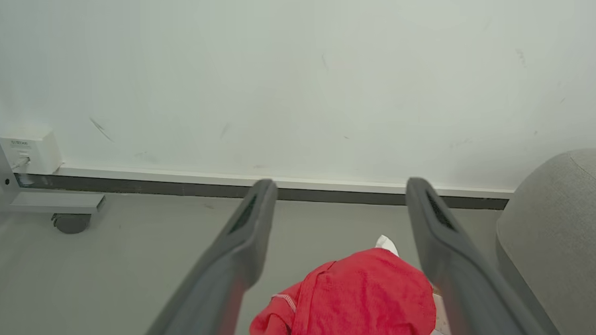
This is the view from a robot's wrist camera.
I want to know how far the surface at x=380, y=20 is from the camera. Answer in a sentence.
It's roughly 619 millimetres from the lens.
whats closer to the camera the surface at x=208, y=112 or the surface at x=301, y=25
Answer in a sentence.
The surface at x=301, y=25 is closer to the camera.
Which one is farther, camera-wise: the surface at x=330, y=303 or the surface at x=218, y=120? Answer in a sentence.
The farther one is the surface at x=218, y=120.
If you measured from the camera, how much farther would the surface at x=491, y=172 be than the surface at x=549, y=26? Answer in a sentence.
It's 215 millimetres deeper.
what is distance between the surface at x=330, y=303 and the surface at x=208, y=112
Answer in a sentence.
I'd say 484 millimetres.
